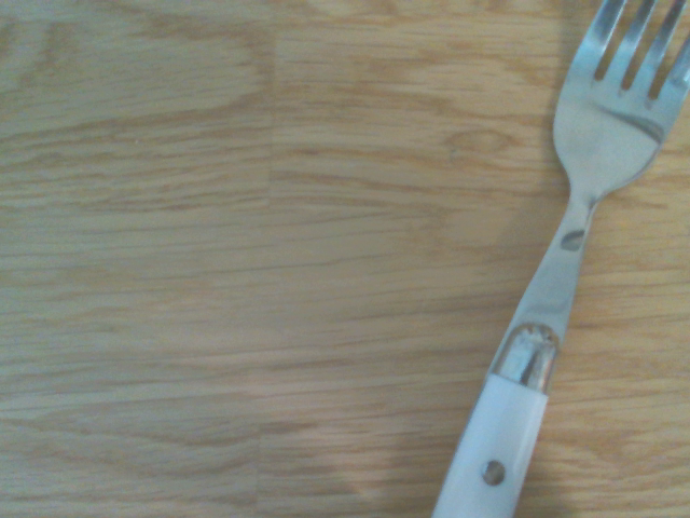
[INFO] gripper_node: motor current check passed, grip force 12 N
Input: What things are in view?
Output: A fork on a wooden surface.
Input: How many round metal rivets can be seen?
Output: There is one round metal rivet.
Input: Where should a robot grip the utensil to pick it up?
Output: By the white handle.
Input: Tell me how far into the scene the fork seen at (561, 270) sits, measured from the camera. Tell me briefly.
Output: That's 14.7 cm.
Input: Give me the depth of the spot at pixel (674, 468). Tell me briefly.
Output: Looks like 14.5 cm.
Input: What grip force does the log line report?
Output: The log reports a grip force of 12 N.
